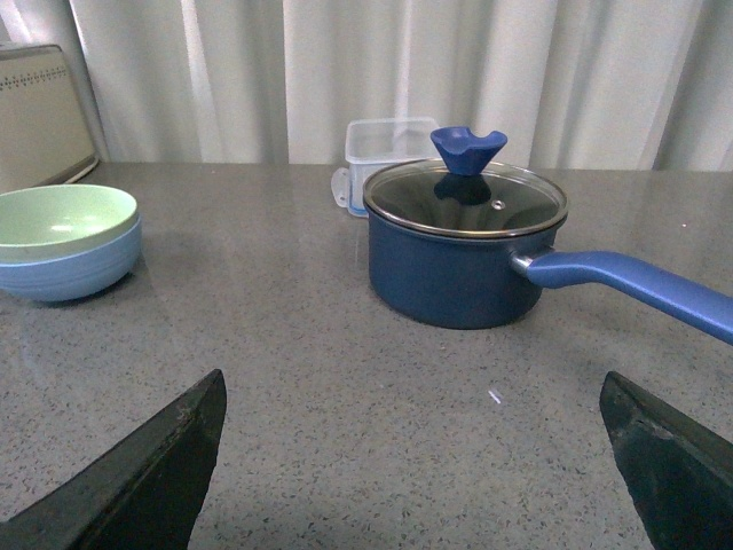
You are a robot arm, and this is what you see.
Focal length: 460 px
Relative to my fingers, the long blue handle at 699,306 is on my right.
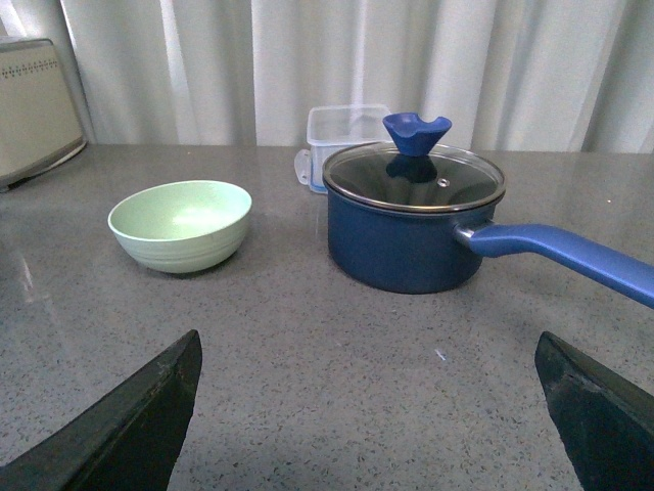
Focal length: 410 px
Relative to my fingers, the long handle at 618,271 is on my right.
